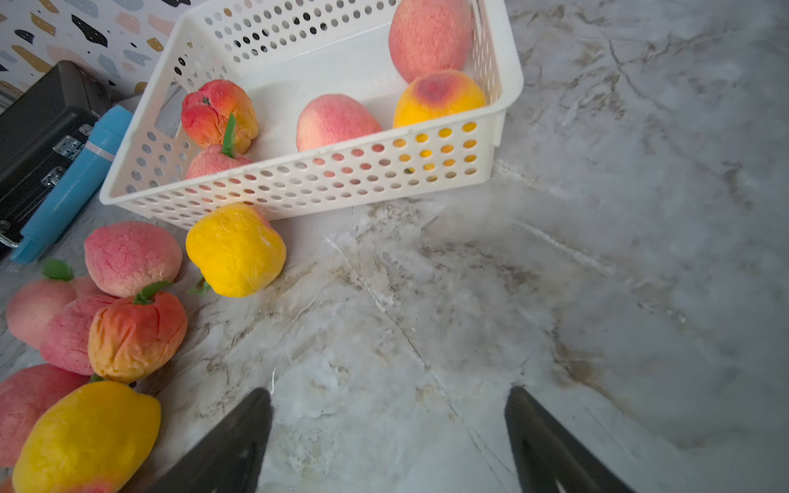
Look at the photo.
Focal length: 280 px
### Which side edge of the image, left or right, would the pink peach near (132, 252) reach first if pushed sideways along the shortest route out?
left

### Which way should the camera pan to push the pink peach out of the frame as quickly as possible: left or right?
right

